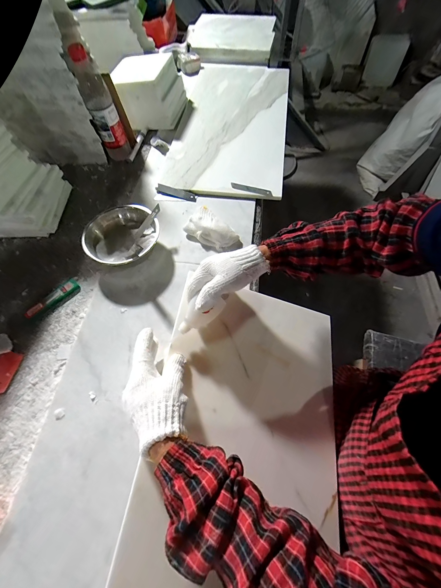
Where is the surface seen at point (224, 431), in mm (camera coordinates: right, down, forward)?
(6, 199, 350)

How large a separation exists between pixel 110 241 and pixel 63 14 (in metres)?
0.46

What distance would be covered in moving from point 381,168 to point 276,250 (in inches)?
63.77

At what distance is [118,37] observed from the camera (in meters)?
0.75

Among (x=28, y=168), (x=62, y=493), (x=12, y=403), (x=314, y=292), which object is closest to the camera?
(x=62, y=493)

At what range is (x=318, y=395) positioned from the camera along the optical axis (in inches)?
16.55

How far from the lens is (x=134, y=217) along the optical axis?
1.701 ft

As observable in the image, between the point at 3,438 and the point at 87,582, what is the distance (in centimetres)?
23.1

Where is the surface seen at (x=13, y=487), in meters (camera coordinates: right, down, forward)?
(-0.296, 0.277, 0.346)

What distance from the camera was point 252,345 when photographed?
0.42 m

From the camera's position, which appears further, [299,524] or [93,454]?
[93,454]

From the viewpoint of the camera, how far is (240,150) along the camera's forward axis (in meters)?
0.70

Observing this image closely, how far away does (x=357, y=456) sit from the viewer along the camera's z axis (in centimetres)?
35.3

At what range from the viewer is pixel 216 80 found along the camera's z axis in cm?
83.9

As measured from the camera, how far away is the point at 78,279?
0.50 meters

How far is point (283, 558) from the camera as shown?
198 mm

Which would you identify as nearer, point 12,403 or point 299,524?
point 299,524

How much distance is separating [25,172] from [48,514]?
0.60 meters

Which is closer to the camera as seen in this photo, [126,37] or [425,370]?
[425,370]

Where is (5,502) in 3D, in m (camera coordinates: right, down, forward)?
(-0.302, 0.293, 0.340)

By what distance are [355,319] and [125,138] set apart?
120.1 cm

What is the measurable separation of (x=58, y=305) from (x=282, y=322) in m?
0.44

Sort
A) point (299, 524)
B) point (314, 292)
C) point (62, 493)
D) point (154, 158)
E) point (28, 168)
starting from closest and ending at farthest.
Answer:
1. point (299, 524)
2. point (62, 493)
3. point (28, 168)
4. point (154, 158)
5. point (314, 292)
